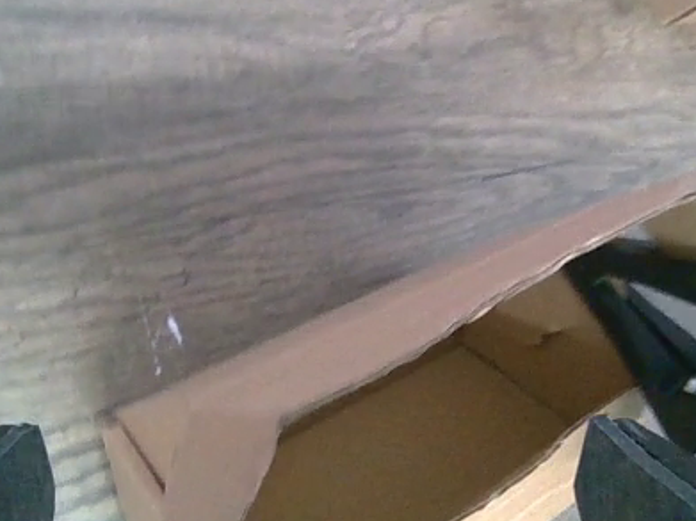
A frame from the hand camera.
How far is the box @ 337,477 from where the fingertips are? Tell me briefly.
The gap between the jaw tips and the box @ 337,477 is about 181 mm.
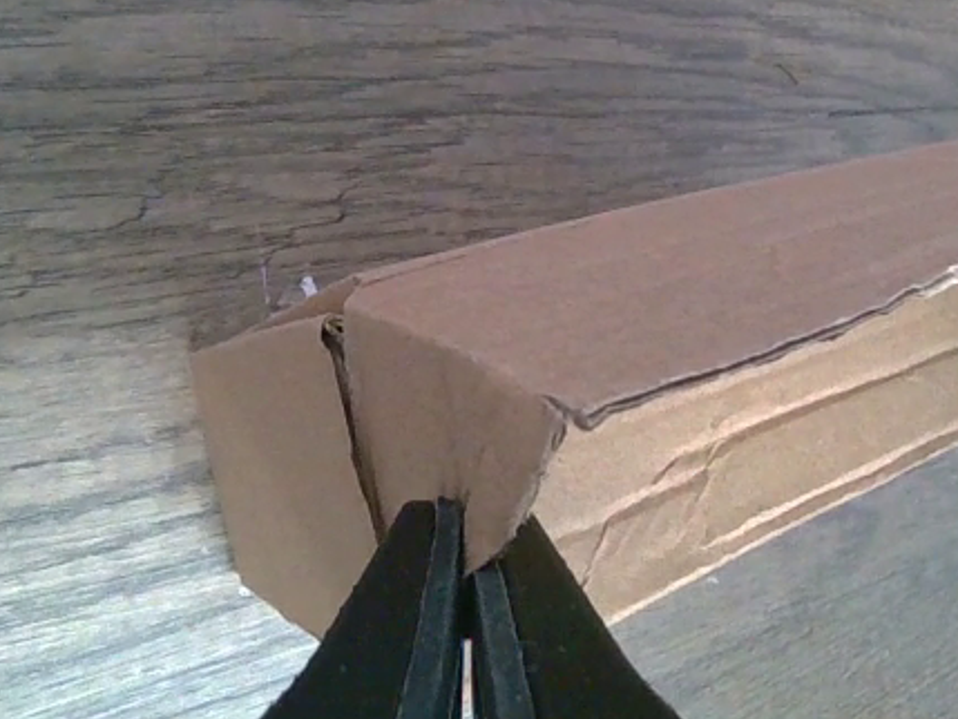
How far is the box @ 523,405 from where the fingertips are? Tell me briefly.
The gap between the jaw tips and the box @ 523,405 is about 27 mm.
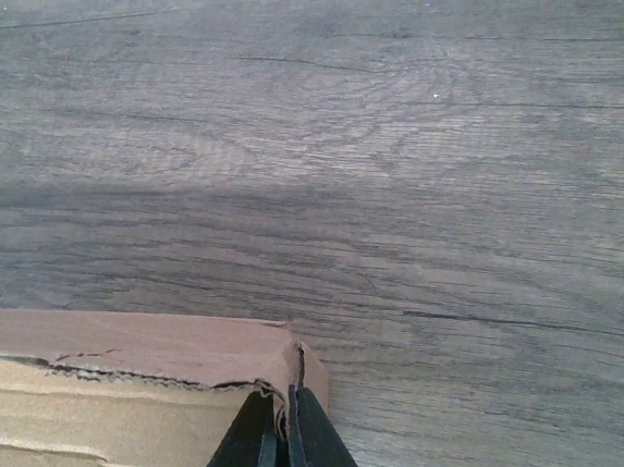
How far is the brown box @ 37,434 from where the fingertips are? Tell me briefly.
The gap between the jaw tips and the brown box @ 37,434 is about 88 mm.
